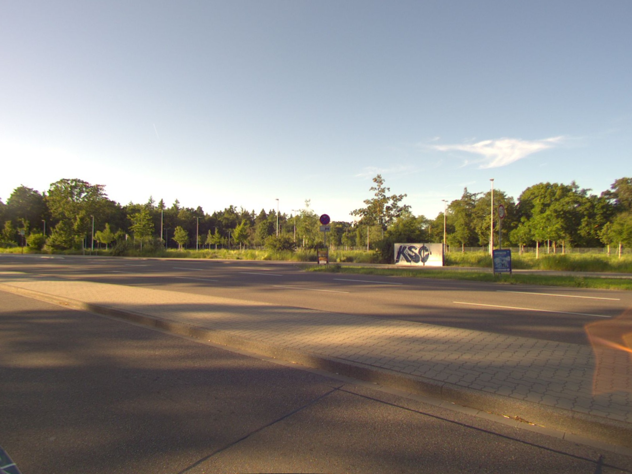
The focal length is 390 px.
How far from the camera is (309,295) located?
1079 cm

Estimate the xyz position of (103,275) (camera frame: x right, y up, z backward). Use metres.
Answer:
(-10.19, -1.82, -18.25)

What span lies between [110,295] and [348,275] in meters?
11.9

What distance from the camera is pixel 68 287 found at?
11.9 metres

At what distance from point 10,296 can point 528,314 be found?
13.2 meters

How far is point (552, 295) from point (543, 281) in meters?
4.58

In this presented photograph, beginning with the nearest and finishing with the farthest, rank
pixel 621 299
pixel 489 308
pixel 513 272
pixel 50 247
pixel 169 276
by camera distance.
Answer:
pixel 489 308 < pixel 621 299 < pixel 513 272 < pixel 169 276 < pixel 50 247

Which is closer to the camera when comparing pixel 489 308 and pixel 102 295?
pixel 489 308

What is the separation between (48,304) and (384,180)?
23349mm

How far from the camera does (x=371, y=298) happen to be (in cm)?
1043

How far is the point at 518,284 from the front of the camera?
15099 millimetres

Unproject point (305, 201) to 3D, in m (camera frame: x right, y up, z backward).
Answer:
(-1.52, 4.94, -55.85)

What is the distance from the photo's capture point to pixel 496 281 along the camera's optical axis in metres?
15.8

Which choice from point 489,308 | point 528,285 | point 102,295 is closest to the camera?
point 489,308

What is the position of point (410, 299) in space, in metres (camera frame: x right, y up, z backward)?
(2.39, -1.54, -10.27)

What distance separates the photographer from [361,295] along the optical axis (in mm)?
11133

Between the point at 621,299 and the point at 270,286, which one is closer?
the point at 621,299

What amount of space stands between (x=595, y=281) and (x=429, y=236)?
533 inches

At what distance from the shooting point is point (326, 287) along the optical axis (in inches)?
521

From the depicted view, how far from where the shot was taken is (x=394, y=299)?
1024 cm

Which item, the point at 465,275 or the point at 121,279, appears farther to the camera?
the point at 465,275

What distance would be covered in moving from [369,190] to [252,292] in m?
19.5

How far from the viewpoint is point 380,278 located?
1741cm
